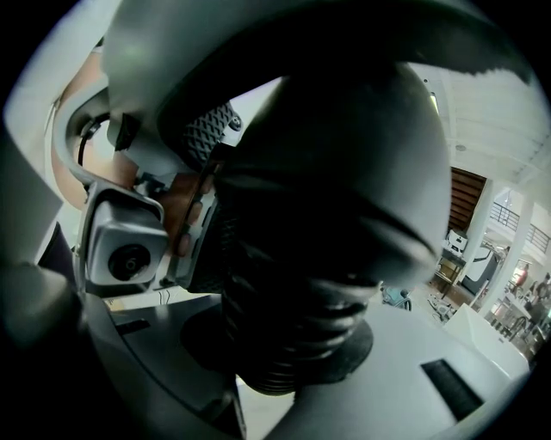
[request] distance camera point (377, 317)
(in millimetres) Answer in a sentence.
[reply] The range from the camera to point (377, 317) is 1026 millimetres.
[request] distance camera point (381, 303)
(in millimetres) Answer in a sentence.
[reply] The range from the camera to point (381, 303) is 1224 millimetres.
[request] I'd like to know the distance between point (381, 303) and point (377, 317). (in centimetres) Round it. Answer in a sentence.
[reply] The actual distance between point (381, 303) and point (377, 317) is close to 30 centimetres.
